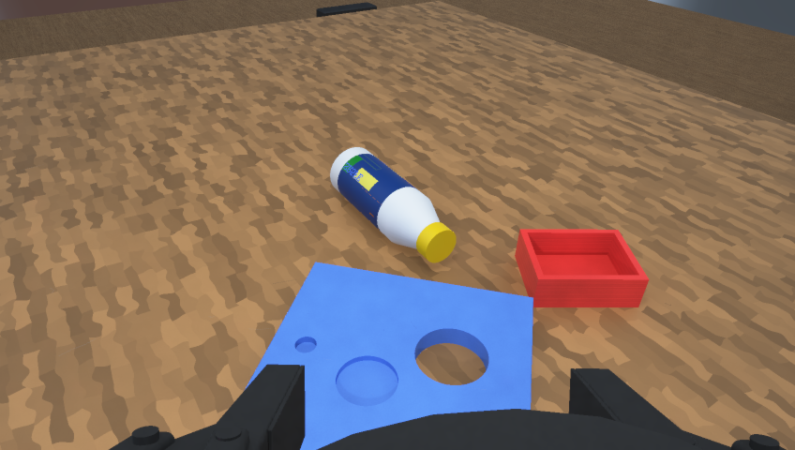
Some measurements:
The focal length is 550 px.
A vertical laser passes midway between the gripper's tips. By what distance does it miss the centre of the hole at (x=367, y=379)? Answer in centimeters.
~13 centimeters
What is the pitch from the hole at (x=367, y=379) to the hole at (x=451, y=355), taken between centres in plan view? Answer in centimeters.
~6 centimeters
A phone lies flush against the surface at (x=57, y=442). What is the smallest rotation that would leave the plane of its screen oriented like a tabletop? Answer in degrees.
~0 degrees
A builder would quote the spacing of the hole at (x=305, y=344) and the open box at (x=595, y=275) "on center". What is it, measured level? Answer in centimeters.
~22 centimeters
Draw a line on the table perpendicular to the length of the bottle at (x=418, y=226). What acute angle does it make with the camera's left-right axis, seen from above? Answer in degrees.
~34 degrees
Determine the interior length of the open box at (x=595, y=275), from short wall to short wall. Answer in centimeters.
~7 centimeters
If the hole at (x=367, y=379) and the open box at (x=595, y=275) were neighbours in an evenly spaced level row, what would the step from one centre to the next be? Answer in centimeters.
~20 centimeters
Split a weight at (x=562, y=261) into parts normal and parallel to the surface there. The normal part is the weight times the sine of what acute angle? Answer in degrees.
~90 degrees
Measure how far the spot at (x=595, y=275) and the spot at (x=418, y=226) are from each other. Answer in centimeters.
~14 centimeters
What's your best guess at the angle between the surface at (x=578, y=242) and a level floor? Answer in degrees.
~90 degrees
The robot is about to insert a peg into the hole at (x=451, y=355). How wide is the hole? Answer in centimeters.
~5 centimeters
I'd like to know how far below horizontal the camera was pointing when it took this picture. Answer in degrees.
~35 degrees
